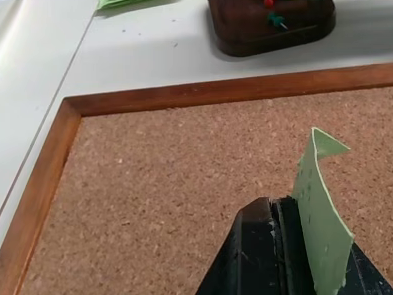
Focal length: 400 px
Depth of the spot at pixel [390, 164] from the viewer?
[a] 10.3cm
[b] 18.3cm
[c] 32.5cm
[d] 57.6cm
[b]
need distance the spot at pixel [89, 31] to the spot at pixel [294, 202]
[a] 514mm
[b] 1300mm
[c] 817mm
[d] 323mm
[d]
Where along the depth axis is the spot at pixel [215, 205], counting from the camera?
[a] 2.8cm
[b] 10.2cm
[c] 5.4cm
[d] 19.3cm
[d]
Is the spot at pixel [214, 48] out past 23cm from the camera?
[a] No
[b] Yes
[b]
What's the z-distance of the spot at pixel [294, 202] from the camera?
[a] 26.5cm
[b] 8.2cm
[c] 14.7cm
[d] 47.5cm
[b]
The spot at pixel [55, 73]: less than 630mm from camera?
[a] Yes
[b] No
[a]
